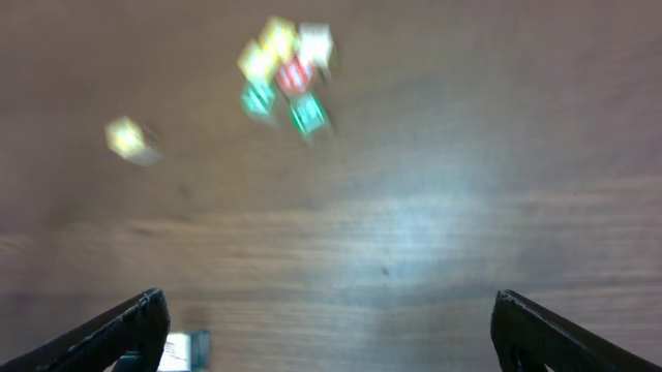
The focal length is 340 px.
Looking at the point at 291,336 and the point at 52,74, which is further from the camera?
the point at 52,74

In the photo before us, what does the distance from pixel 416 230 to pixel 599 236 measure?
0.135 m

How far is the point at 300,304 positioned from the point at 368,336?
0.213 ft

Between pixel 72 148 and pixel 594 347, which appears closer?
pixel 594 347

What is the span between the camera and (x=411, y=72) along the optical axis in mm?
323

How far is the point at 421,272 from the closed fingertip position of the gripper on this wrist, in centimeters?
20.4

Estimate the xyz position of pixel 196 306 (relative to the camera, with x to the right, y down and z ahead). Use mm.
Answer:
(-128, 118, 324)

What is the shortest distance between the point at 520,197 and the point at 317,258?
18.0cm

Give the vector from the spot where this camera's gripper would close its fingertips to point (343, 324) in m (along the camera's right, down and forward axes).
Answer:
(0.014, 0.085, 0.191)

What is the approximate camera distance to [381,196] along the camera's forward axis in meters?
0.302

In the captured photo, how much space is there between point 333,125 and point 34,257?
38.3 centimetres

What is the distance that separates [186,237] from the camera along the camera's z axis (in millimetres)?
344

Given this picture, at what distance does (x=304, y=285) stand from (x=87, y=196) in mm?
287

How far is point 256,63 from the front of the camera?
335 millimetres

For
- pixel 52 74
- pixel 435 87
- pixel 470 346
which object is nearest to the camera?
pixel 470 346

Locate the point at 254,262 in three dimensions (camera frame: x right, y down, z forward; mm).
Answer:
(-69, 75, 319)

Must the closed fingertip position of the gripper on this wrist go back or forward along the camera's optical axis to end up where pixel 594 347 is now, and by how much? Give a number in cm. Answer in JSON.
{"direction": "back", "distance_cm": 3.3}

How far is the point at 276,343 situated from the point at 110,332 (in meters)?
0.251

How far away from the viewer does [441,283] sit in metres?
0.273

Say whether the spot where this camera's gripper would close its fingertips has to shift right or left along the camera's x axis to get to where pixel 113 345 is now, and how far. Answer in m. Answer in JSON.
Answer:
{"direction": "left", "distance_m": 0.046}

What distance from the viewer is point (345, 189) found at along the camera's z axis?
0.312m

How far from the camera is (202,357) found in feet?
1.017

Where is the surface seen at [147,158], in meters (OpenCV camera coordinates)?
(-0.206, -0.030, 0.380)

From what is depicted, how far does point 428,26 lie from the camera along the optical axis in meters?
0.329

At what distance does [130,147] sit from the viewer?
35.2 cm

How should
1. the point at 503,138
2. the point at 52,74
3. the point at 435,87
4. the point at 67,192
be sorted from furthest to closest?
the point at 52,74
the point at 67,192
the point at 435,87
the point at 503,138

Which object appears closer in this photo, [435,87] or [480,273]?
[480,273]
